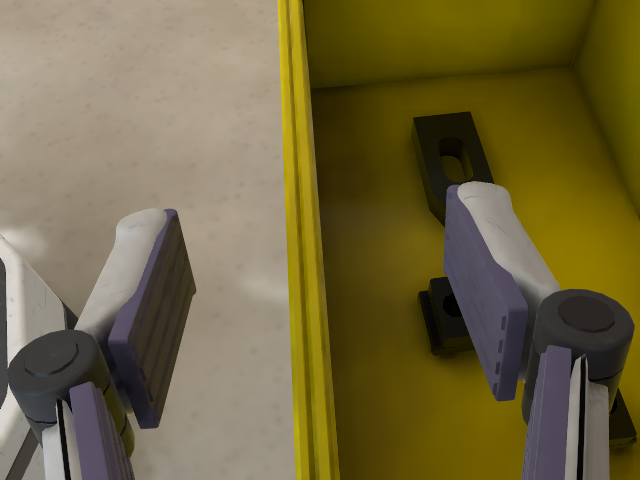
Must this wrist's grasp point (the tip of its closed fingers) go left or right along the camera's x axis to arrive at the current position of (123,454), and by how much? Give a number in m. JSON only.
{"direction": "left", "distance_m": 0.032}

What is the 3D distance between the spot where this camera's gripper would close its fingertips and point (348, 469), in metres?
0.13

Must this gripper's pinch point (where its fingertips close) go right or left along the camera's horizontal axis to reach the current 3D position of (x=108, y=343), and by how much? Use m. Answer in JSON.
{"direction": "left", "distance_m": 0.036}

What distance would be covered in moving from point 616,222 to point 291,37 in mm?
185

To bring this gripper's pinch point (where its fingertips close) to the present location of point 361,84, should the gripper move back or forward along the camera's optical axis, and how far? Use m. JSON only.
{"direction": "forward", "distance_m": 0.211}

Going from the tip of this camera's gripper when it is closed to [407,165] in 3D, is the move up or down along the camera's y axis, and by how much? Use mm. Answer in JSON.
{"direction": "up", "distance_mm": 45}

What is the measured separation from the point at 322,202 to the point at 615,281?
14.0cm

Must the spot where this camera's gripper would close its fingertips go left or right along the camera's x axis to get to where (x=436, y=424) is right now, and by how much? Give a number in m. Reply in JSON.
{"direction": "right", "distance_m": 0.047}

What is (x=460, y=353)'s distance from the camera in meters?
0.25

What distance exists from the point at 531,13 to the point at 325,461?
0.28 metres

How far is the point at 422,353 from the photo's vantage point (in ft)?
0.84

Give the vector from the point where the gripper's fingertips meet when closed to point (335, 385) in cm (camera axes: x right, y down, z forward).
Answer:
(0.7, 5.5, 11.3)

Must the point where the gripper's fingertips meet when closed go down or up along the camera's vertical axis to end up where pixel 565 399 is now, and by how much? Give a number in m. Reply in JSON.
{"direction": "down", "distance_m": 0.017}

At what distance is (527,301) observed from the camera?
0.357 ft

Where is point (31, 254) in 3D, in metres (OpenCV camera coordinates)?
(-0.437, 0.022, 0.908)

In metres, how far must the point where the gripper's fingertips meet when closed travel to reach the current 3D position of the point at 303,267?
0.01

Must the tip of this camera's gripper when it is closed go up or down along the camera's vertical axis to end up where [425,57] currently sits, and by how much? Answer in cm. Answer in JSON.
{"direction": "up", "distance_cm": 10.8}

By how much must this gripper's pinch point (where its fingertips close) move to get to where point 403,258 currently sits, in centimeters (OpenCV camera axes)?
(4.0, 0.3, 14.5)

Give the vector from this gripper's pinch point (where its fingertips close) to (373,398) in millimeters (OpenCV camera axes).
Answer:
(23, 59, 110)

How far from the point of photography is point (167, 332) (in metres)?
0.12
